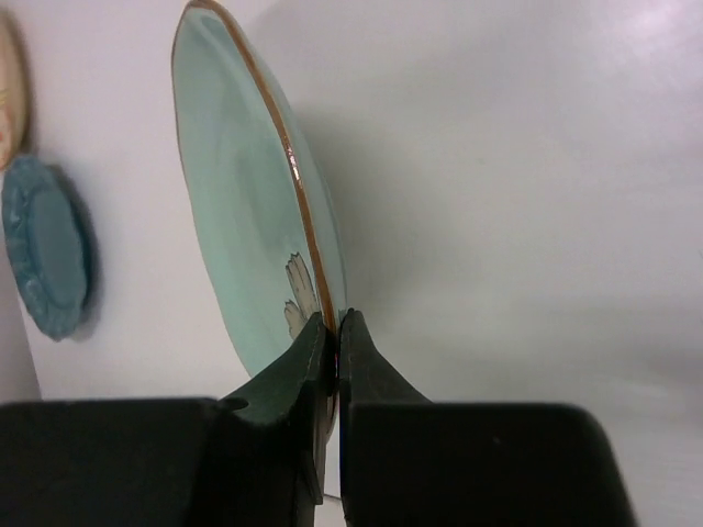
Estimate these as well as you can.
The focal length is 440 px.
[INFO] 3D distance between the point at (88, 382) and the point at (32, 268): 157 mm
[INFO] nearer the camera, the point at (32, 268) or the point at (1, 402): the point at (32, 268)
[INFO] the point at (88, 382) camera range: 506 mm
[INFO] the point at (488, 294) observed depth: 211 mm
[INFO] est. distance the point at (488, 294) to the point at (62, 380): 575 mm
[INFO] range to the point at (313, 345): 110 mm
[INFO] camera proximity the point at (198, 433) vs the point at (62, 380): the point at (198, 433)
